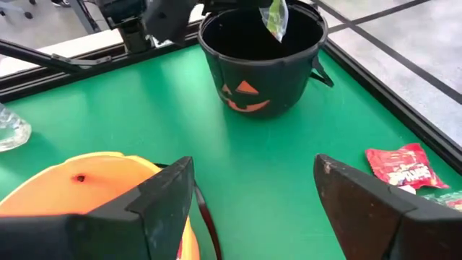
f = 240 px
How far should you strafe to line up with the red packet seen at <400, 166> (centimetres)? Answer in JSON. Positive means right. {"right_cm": 21.5}
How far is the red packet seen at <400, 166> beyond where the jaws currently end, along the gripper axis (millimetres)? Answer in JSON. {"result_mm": 177}
